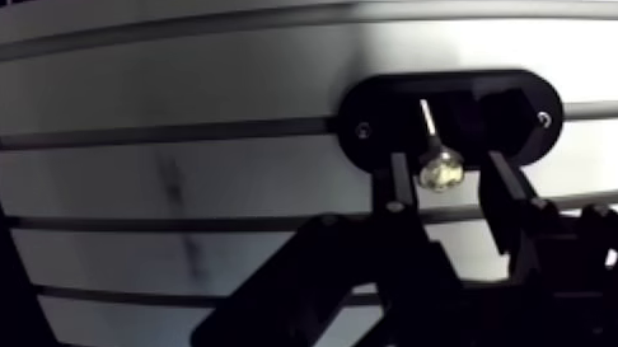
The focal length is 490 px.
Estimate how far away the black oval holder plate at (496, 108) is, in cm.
22.6
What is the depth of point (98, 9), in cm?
20.0
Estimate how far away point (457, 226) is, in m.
0.239
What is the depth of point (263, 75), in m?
0.213
